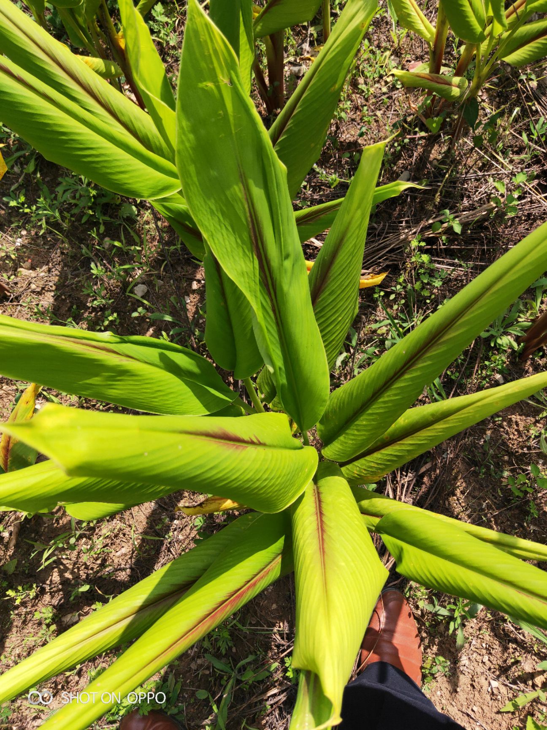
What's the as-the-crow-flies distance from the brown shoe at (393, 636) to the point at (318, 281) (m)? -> 0.769
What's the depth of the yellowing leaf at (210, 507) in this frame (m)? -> 0.901
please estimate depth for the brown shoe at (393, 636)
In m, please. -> 1.064
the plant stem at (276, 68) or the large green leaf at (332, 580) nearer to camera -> large green leaf
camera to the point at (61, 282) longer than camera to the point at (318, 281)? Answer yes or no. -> Yes.
